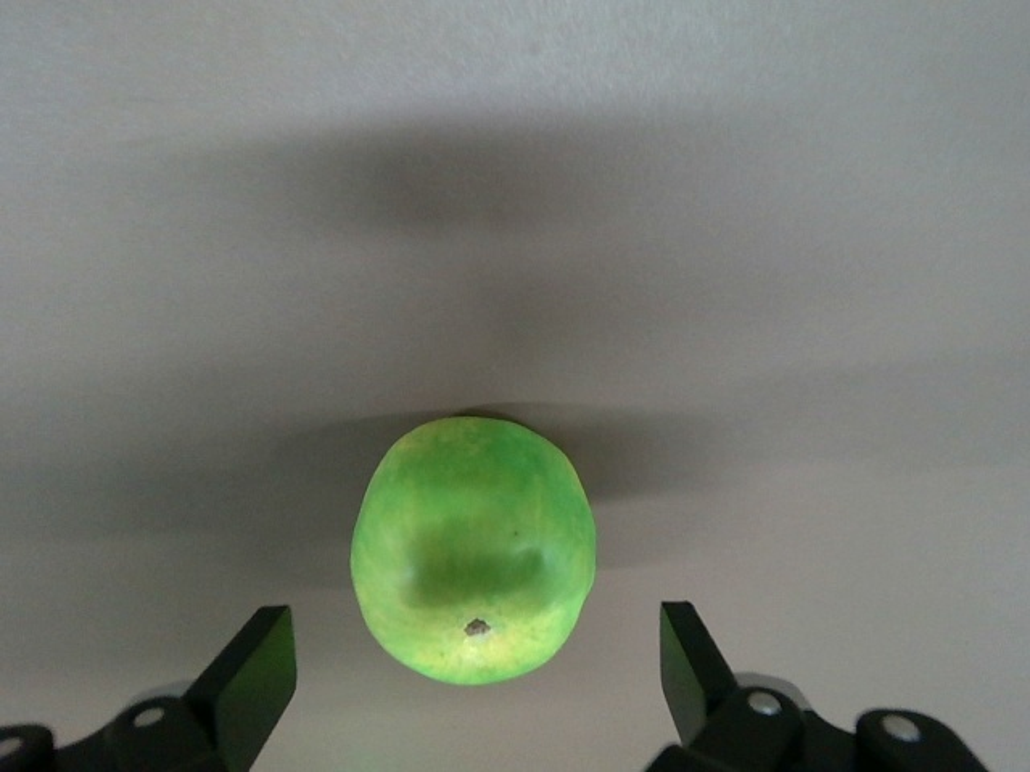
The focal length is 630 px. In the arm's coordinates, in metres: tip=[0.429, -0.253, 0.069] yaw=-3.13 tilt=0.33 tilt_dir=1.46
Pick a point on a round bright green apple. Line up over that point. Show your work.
Round bright green apple: at (473, 546)
Where the gripper would land: (481, 582)
Error right in the image: about -0.002 m
Error up in the image: about 0.008 m
Image right, in the arm's axes = (cos(yaw), sin(yaw)) = (cos(-3.13), sin(-3.13)) = (-1.000, -0.012)
Image up, in the arm's axes = (-sin(yaw), cos(yaw)) = (0.012, -1.000)
Move = error right * image right + error up * image up = -0.002 * (-1.000, -0.012) + 0.008 * (0.012, -1.000) = (0.002, -0.008) m
Goal = tip + move = (0.429, -0.253) + (0.002, -0.008) = (0.431, -0.261) m
Length of the move = sqrt(0.002^2 + (-0.008)^2) = 0.008 m
Lined up already (within 0.02 m)? 0.008 < 0.02, so yes
